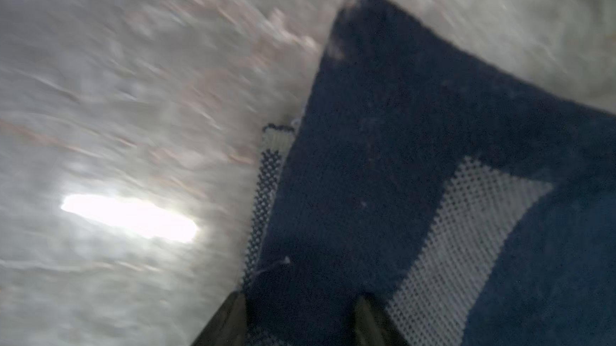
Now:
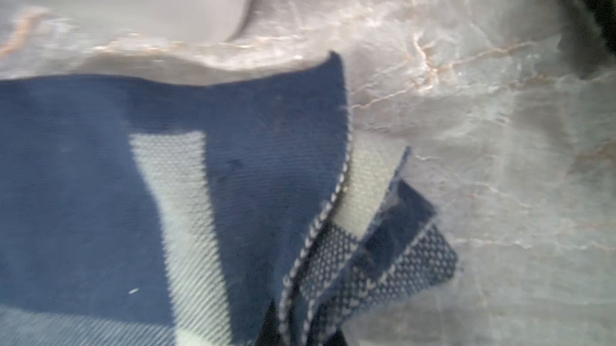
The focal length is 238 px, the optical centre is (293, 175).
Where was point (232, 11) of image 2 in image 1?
out of view
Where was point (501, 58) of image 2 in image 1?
out of view
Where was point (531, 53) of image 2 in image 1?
out of view
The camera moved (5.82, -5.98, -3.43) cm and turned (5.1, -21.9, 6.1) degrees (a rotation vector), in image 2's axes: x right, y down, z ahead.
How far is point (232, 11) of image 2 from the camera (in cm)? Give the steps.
Match in image 1: out of view, so can't triangulate
Depth ≈ 10.9 cm
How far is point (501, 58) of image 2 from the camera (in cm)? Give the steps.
Match in image 1: out of view, so can't triangulate
Depth ≈ 9.1 cm
